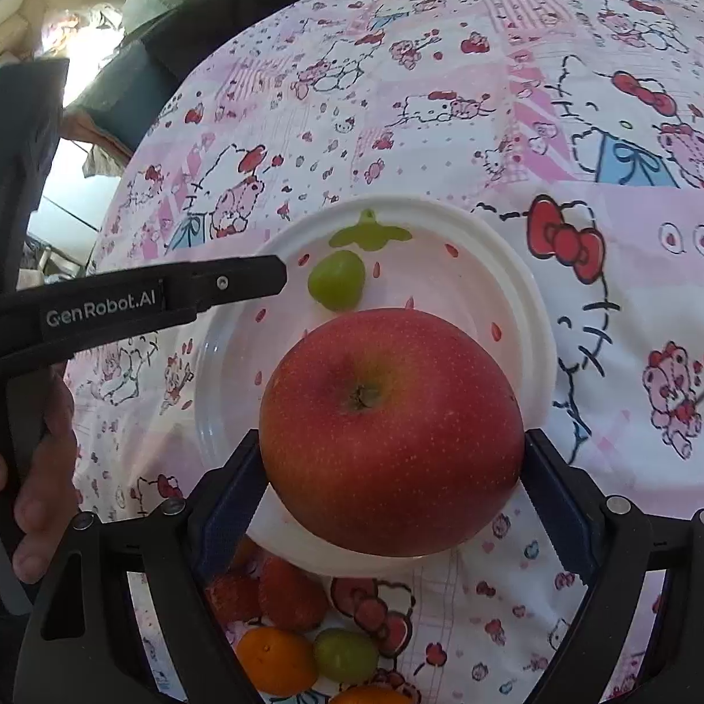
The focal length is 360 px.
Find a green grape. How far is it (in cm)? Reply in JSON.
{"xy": [337, 278], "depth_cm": 18.6}
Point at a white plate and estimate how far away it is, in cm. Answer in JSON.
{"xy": [458, 271], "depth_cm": 17.6}
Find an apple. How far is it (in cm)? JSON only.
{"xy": [391, 429], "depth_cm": 8.3}
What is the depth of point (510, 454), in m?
0.09
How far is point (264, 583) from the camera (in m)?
0.14
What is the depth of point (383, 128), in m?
0.23
